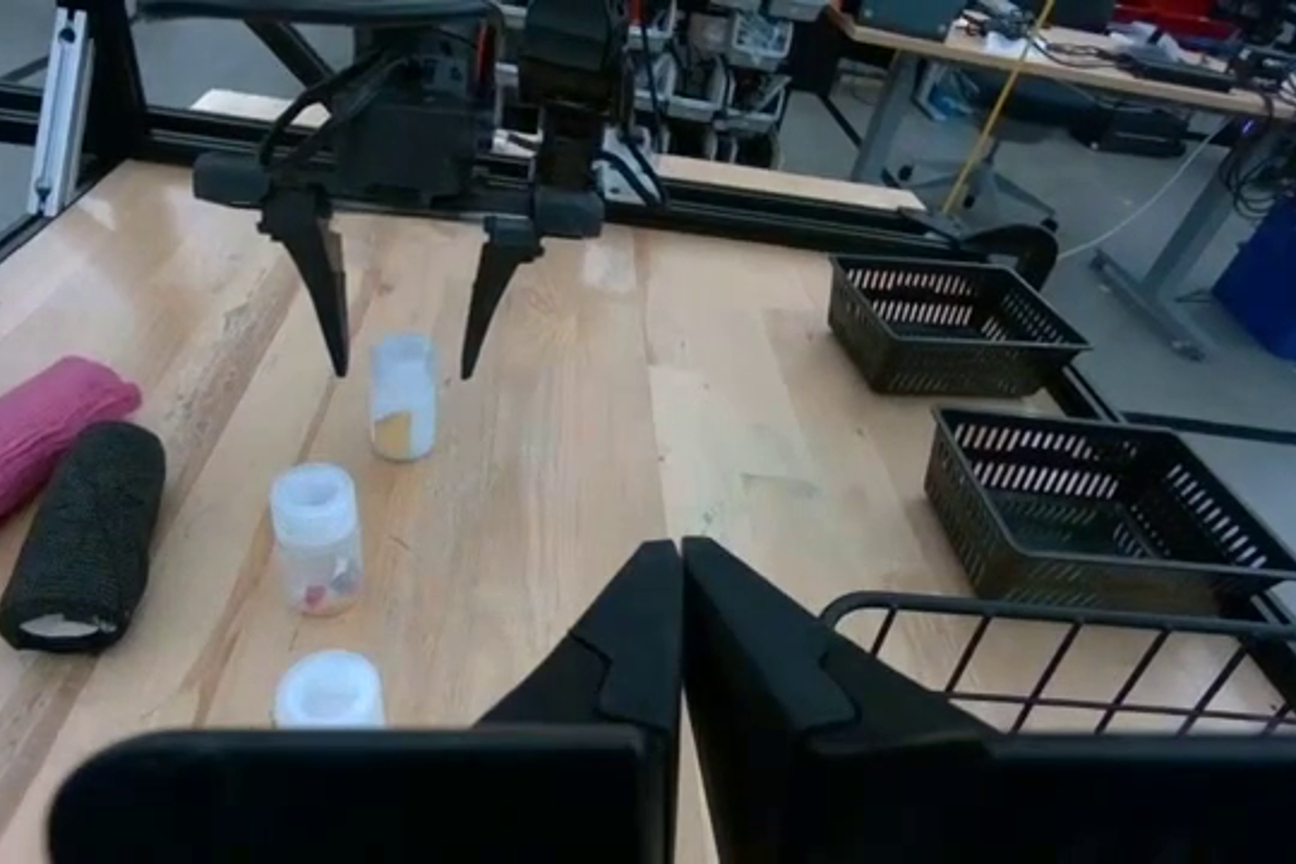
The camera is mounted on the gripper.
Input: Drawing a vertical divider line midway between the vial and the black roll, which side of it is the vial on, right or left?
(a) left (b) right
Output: (b) right
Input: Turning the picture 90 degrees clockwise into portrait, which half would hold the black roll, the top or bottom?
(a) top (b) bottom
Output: (a) top
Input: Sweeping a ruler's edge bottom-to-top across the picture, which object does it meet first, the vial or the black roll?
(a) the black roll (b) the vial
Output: (a) the black roll
